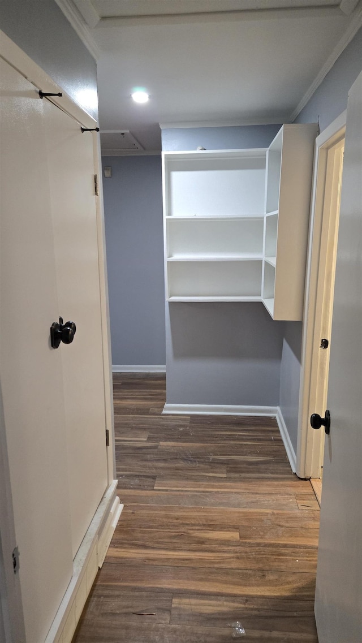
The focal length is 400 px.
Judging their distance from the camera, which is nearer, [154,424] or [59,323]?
[59,323]

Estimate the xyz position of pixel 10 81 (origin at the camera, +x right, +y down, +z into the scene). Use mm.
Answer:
(-439, -619, 1019)

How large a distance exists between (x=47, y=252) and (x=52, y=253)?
0.14 ft

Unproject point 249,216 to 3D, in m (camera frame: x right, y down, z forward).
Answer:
(0.55, -0.84, 3.18)

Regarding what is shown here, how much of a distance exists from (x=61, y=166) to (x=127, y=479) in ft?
6.56

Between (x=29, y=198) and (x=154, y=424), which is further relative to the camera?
(x=154, y=424)

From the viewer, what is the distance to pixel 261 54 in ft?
6.37

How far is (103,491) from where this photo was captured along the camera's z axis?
80.8 inches

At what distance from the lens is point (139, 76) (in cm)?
217

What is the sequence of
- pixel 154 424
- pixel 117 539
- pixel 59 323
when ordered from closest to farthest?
pixel 59 323
pixel 117 539
pixel 154 424

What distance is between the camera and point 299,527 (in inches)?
84.6

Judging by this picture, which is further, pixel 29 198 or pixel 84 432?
pixel 84 432

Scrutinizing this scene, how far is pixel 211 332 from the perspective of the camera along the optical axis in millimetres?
3529

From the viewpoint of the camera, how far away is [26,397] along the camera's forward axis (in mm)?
1133

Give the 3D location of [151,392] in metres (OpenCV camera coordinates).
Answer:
(-0.30, 0.74, 4.09)

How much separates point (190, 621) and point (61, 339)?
1.29 metres

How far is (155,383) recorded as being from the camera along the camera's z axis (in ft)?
14.3

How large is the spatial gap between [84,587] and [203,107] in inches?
115

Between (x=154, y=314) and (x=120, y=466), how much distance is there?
205 centimetres

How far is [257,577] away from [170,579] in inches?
15.8

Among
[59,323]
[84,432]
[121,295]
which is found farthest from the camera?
[121,295]

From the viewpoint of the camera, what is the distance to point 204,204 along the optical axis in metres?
3.34

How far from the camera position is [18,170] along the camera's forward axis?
3.52ft
